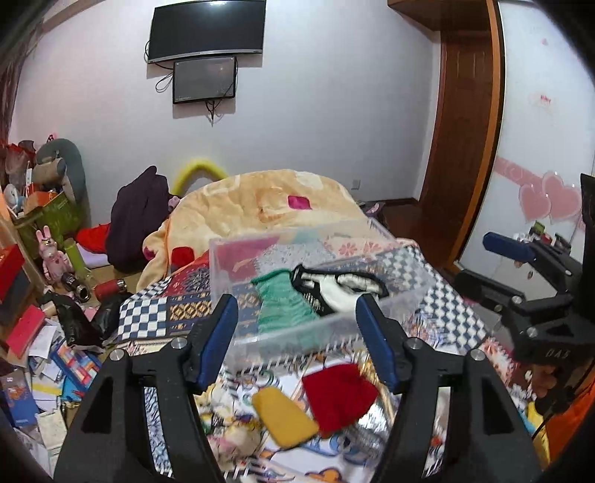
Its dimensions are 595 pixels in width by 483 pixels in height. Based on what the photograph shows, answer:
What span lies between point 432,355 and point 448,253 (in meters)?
1.969

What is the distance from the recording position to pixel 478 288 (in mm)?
110

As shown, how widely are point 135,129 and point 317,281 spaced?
1541mm

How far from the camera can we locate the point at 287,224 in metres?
0.673

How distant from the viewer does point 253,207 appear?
30.83 inches

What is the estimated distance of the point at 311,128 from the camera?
1547mm

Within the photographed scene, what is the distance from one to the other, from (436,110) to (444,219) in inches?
44.63

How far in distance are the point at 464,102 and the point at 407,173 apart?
1013 millimetres

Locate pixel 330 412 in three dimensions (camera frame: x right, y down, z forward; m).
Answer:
(0.030, 0.159, 0.165)

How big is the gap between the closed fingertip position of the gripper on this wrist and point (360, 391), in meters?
0.124

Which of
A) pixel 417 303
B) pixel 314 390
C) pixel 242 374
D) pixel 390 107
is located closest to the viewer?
pixel 314 390

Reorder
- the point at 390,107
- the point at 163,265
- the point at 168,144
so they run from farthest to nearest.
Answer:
the point at 390,107, the point at 168,144, the point at 163,265

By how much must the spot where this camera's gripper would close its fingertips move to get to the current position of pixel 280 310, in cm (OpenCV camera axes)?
(-2.0, 4.8, 12.8)

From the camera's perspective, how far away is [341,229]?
354mm

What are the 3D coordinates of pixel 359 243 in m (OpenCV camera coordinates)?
(0.103, 0.006, 0.378)

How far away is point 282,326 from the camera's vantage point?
0.245m

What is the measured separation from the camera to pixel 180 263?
57.6cm

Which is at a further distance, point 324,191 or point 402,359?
point 324,191

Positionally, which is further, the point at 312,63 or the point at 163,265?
the point at 312,63

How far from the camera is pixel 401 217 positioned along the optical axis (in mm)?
2075

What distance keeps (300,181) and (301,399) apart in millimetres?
798

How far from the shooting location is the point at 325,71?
4.329 ft

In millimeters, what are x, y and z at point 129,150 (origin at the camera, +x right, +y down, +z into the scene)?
(-1124, -598, 1126)

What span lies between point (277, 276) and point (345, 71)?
1746mm

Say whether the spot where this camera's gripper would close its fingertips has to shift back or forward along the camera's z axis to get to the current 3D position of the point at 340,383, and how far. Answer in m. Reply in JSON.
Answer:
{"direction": "forward", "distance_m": 0.060}

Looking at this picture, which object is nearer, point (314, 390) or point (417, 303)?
point (314, 390)

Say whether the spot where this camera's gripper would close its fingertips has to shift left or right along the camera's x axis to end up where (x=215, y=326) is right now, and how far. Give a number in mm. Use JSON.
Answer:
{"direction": "left", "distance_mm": 34}
